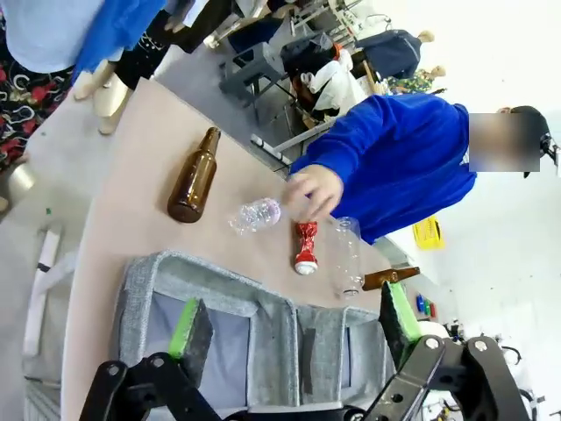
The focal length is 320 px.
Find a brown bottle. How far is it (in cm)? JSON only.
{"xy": [188, 199], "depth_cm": 44.6}
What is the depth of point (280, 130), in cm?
302.0
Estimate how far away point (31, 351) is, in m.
0.795
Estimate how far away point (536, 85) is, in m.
2.842
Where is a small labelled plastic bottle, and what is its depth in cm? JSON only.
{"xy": [256, 215], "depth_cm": 58.1}
